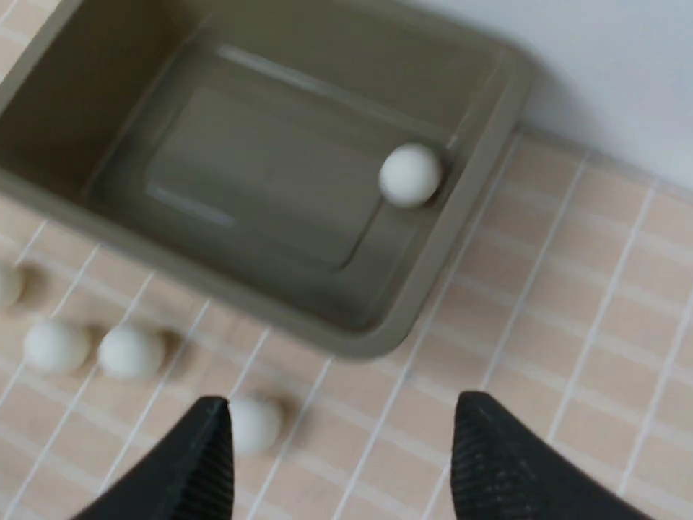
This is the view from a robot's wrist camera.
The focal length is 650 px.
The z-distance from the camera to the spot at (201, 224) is 48.2 centimeters.
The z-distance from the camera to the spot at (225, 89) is 52.1 centimeters.
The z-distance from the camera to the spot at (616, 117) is 43.1 centimeters.
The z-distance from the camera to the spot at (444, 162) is 48.2 centimeters.
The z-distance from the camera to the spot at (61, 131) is 46.6 centimeters.
